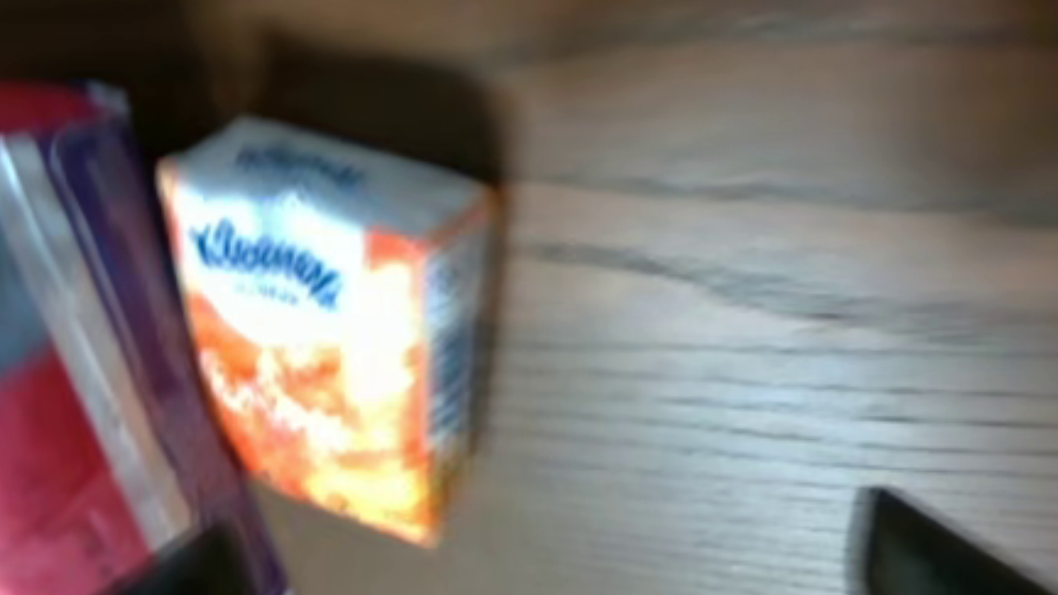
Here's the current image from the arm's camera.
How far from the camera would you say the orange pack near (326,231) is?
5.1 inches
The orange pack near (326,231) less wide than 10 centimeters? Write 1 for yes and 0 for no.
1
